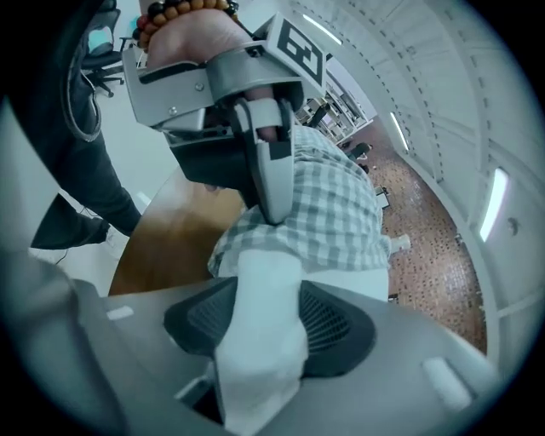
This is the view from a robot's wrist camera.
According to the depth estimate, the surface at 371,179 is 12.2 feet from the camera.
